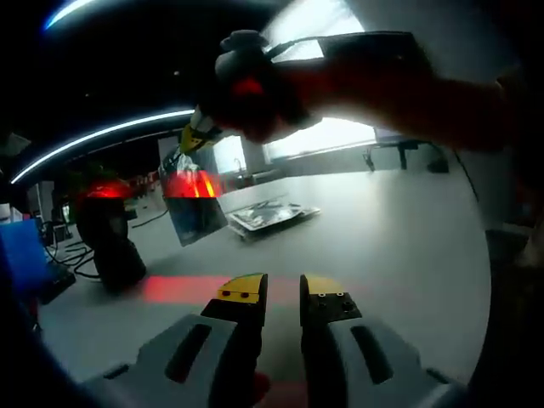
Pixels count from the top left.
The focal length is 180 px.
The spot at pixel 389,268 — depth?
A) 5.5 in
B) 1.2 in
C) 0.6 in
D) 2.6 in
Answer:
A) 5.5 in
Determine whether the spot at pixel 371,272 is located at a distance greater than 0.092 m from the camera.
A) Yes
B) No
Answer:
A) Yes
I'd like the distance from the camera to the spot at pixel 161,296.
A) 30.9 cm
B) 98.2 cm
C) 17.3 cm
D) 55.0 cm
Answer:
C) 17.3 cm
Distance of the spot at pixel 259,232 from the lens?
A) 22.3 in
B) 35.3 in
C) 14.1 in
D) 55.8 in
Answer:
C) 14.1 in
